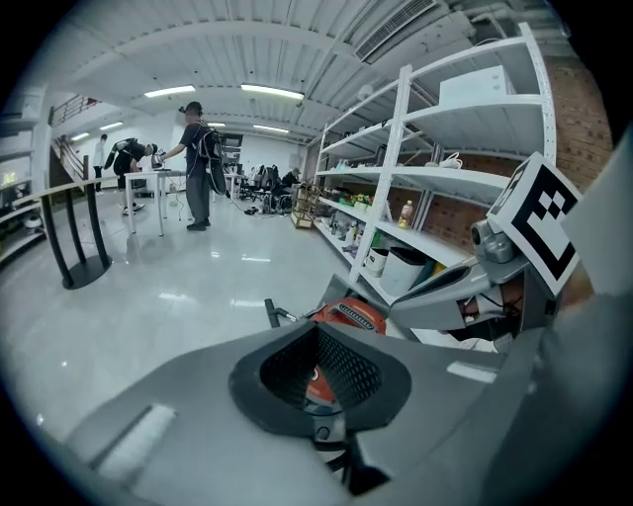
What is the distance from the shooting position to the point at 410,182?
107.5cm

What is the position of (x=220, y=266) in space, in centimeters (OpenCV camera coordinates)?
(-81.7, 13.1, 114.2)

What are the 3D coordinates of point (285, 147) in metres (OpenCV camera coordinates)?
(-1.239, -4.138, 5.233)

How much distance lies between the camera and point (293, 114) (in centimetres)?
347.9

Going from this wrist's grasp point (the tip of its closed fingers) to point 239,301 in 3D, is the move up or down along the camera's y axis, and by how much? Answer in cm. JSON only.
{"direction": "down", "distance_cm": 27.1}

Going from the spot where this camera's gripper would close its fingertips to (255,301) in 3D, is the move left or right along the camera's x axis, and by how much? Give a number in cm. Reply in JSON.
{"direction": "left", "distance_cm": 40.1}

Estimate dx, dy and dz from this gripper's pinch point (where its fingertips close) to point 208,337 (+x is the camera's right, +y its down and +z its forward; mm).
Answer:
(-549, 381, 482)

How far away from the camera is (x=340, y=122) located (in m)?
1.84

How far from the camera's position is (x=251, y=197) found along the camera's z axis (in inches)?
177.52

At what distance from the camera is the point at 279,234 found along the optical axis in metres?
2.12

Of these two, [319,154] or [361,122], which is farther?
[319,154]

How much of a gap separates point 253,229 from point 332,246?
1181mm

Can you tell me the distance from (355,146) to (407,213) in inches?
56.67

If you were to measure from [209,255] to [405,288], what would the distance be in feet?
5.38

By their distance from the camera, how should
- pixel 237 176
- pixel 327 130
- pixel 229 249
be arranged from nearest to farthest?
pixel 229 249
pixel 327 130
pixel 237 176

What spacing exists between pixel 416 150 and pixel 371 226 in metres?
1.13

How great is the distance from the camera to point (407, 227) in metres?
1.15

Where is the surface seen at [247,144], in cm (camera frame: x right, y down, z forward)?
(-270.5, -420.4, 488.0)

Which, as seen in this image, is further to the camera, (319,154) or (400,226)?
(319,154)

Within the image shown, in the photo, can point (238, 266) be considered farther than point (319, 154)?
No

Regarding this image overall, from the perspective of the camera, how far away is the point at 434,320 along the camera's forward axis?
0.327ft

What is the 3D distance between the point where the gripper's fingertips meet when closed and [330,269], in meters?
1.40

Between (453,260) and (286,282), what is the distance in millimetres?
1100

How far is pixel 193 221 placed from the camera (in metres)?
1.90

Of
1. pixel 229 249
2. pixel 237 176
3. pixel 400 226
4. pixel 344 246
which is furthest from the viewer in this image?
pixel 237 176

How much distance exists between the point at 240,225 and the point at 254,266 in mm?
1179

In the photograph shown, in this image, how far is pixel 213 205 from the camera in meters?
3.02
